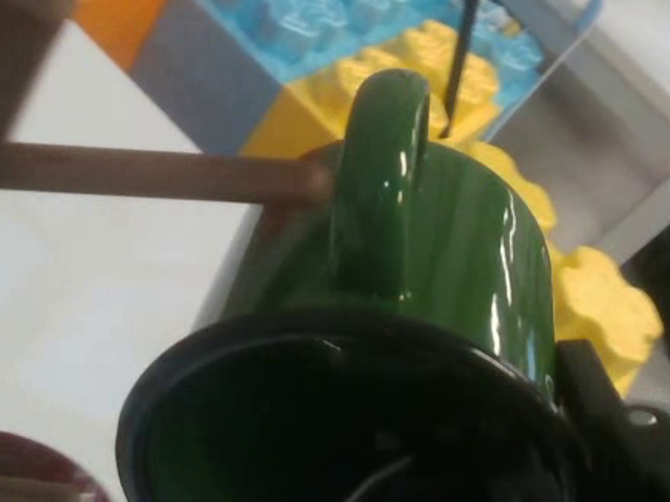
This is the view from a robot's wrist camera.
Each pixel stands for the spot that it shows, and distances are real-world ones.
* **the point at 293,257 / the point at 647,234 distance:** 1.26 metres
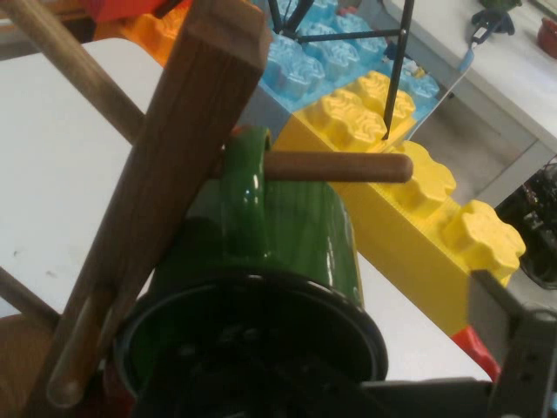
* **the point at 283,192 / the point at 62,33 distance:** 0.08 metres
